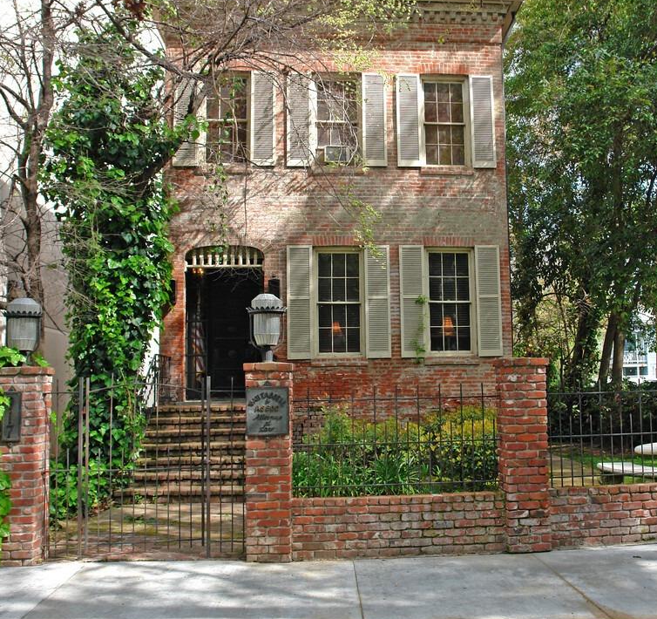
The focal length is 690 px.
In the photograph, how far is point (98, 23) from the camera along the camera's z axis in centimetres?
896

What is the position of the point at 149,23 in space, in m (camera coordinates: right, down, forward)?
(-2.61, -4.18, 10.08)

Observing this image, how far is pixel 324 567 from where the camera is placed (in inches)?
247

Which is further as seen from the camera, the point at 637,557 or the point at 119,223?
the point at 119,223

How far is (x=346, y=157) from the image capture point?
1259 centimetres

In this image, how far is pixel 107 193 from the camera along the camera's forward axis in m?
9.16

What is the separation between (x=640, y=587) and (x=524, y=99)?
12.7 m

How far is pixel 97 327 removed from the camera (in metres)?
9.11

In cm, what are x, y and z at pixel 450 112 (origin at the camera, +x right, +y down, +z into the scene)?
(230, -371, 1294)

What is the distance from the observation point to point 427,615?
5032mm

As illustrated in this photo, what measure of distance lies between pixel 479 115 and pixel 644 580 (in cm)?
912

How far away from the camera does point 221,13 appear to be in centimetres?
951

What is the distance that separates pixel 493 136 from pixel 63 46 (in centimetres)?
758

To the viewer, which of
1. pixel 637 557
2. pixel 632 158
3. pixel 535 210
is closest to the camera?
pixel 637 557

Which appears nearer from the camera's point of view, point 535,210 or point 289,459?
point 289,459

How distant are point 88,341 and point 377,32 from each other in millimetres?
7512

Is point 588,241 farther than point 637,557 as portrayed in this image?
Yes

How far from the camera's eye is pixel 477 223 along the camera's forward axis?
1254 centimetres

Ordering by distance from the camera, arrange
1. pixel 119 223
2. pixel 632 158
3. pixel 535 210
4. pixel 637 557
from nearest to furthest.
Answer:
1. pixel 637 557
2. pixel 119 223
3. pixel 632 158
4. pixel 535 210

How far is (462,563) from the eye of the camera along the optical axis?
6350 mm

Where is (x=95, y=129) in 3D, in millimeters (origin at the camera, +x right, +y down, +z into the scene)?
(-3032, -2342, 9008)

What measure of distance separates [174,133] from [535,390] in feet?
18.9

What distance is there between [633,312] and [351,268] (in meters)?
5.10
